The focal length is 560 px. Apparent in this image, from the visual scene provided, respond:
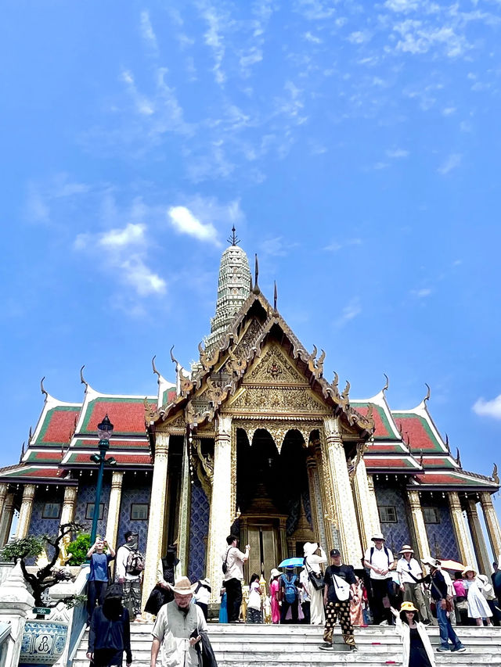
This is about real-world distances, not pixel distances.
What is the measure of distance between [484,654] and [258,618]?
14.6ft

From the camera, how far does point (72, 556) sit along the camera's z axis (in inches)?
492

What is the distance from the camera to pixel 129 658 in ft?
13.5

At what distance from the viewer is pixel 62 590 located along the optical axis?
6.31 metres

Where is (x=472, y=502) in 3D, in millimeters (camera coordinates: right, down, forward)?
(7424, 5657, 18641)

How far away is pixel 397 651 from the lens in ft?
21.1

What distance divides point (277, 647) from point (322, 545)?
558 centimetres

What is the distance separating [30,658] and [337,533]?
22.3 ft

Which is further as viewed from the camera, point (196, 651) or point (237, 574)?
point (237, 574)

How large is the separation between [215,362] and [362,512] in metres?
4.66

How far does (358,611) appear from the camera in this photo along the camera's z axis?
8.35m

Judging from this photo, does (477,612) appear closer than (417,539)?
Yes

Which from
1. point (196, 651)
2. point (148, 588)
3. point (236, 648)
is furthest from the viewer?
point (148, 588)

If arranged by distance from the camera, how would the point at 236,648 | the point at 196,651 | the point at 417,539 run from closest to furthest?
the point at 196,651, the point at 236,648, the point at 417,539

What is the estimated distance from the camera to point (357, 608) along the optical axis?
8312 mm

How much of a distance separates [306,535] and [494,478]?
7.95 metres

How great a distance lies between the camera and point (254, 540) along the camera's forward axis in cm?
1347

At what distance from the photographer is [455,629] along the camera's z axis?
24.7 feet

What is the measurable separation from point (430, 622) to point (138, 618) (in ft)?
14.8

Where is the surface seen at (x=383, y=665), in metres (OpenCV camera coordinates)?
(1.43, 3.57, 5.97)

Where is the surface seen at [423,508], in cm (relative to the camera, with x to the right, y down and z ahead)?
(562, 568, 1806)

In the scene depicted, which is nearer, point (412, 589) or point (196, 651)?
point (196, 651)

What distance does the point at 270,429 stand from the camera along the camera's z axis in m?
11.6
